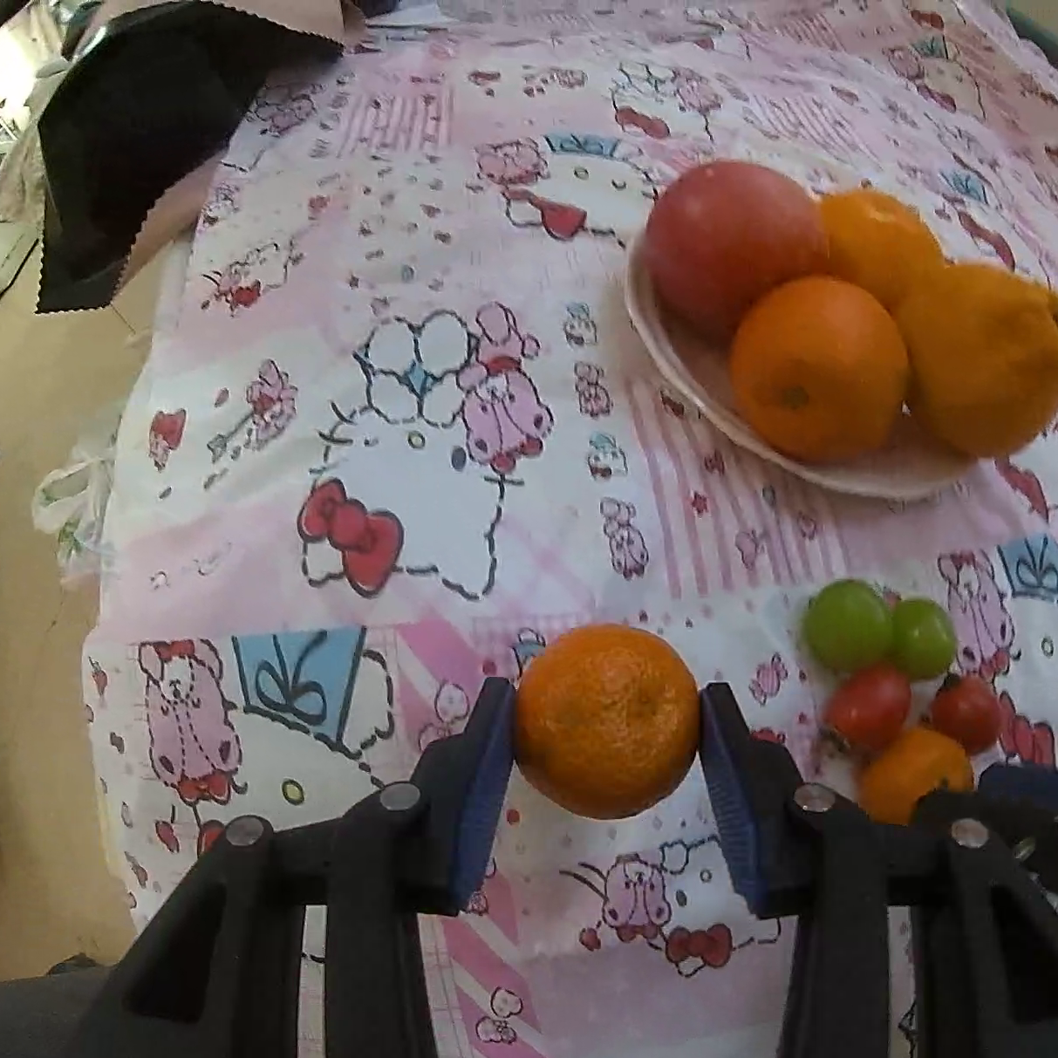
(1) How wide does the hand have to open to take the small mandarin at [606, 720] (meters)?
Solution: about 0.039 meters
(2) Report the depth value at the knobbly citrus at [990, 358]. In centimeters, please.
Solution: about 15.1 centimeters
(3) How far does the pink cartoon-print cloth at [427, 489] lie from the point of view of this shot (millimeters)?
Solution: about 190 millimeters
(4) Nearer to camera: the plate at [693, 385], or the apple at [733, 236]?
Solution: the apple
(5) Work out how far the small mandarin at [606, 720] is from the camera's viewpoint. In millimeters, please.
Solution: about 104 millimeters
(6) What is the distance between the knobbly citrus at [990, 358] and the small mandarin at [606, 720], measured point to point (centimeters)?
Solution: about 18.3 centimeters
